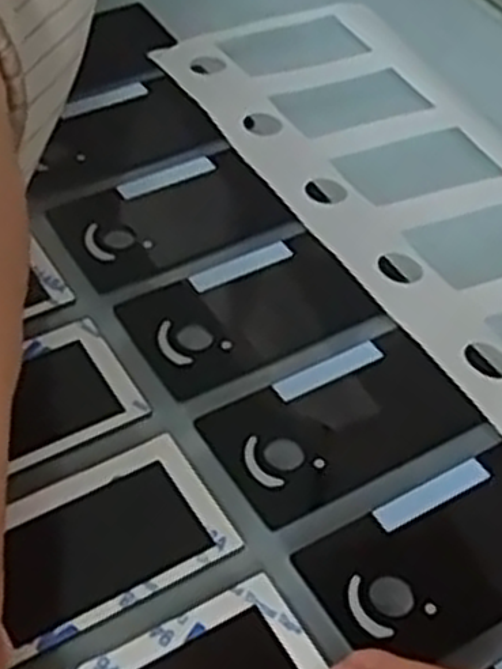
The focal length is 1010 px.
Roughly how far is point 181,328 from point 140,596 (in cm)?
6.0

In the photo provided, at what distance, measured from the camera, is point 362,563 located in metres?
0.175

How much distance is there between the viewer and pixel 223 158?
0.793 feet

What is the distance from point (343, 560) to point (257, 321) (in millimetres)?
56

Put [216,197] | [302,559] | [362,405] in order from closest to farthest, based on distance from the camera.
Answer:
[302,559] → [362,405] → [216,197]

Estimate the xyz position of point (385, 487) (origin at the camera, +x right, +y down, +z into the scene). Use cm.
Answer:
(2.4, 2.8, 18.6)

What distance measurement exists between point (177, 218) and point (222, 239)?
0.040 ft

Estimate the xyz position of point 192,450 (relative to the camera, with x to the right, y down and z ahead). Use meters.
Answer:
(-0.011, 0.022, 0.188)

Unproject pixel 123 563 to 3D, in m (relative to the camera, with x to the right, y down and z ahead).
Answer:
(-0.022, 0.039, 0.171)

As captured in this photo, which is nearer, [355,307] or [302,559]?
[302,559]

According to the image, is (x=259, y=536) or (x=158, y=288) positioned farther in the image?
(x=158, y=288)

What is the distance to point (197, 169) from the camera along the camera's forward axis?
24.0cm

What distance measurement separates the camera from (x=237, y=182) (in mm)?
239

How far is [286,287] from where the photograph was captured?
0.218 meters

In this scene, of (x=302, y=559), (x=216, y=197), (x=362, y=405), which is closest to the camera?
(x=302, y=559)

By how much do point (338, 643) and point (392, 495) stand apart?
0.102ft

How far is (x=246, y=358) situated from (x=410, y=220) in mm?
49

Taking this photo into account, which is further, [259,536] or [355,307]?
[355,307]

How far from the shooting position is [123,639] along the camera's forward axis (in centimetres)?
16.2

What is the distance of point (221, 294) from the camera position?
0.700 ft

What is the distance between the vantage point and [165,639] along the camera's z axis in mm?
163

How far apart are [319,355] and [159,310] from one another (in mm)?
34

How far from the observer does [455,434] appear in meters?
0.194
